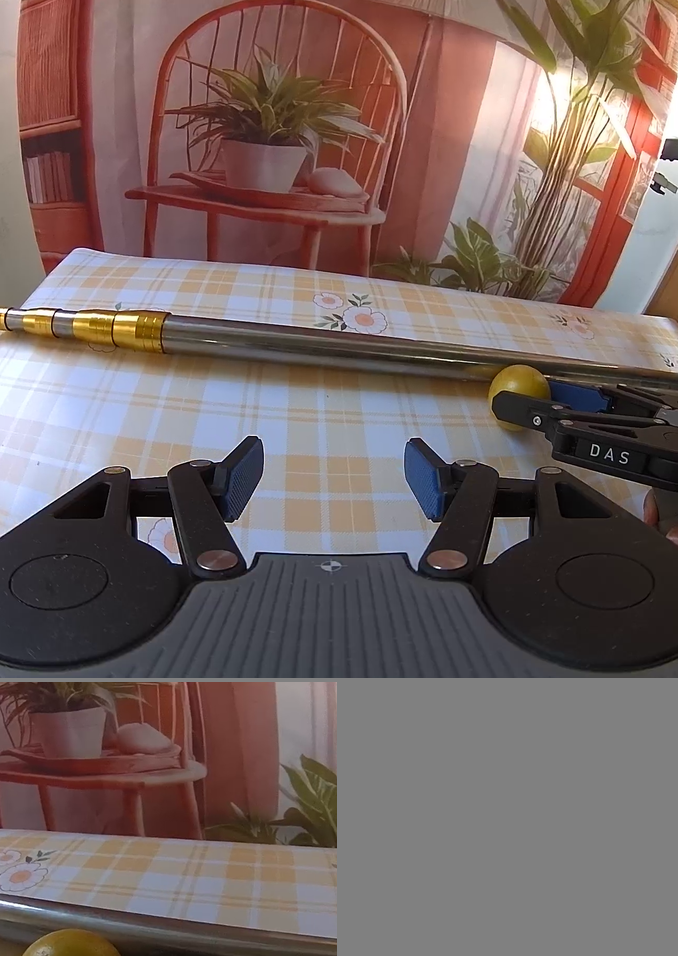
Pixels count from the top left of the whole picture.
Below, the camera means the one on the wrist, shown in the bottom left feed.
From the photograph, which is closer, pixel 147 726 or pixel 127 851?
pixel 127 851

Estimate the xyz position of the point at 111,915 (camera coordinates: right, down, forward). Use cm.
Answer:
(-2.7, 4.7, 18.7)

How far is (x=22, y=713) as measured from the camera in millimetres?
633

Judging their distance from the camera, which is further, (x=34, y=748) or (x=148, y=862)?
(x=34, y=748)

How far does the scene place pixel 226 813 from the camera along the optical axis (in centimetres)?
61.3

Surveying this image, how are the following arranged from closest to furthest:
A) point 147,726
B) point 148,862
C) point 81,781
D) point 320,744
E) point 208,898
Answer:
point 208,898 → point 148,862 → point 320,744 → point 147,726 → point 81,781

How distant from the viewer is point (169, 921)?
18.0 centimetres

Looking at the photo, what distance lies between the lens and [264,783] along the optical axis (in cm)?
57.3

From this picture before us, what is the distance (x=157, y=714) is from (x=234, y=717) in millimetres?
113

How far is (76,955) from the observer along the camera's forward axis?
144 millimetres

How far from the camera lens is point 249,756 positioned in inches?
22.17

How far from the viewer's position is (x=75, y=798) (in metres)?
0.677

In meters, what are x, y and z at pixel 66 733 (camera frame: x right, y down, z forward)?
(-0.162, -0.144, 0.628)

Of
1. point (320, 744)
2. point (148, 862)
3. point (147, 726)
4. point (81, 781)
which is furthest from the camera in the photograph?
point (81, 781)

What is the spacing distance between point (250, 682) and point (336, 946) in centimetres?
43.0

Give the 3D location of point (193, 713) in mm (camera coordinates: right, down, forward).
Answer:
(41, -152, 559)

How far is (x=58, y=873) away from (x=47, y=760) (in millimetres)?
427

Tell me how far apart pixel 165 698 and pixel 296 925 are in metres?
0.424

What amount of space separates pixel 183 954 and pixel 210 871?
108 millimetres

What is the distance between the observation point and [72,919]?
0.186 metres

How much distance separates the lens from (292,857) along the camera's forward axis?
0.285 metres

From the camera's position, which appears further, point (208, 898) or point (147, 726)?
point (147, 726)

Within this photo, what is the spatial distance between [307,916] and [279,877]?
1.75 inches
